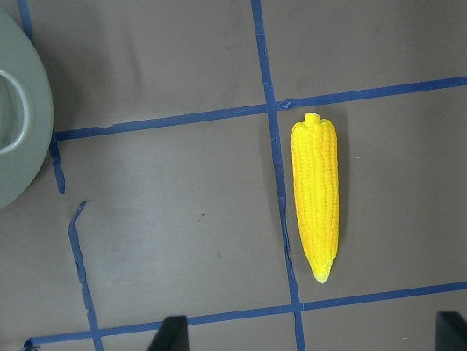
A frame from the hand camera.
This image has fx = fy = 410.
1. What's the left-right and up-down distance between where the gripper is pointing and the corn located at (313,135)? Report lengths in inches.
right by 0.8 in and up by 2.8 in
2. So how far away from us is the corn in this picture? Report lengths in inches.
16.1 in
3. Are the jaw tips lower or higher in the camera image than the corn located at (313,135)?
lower
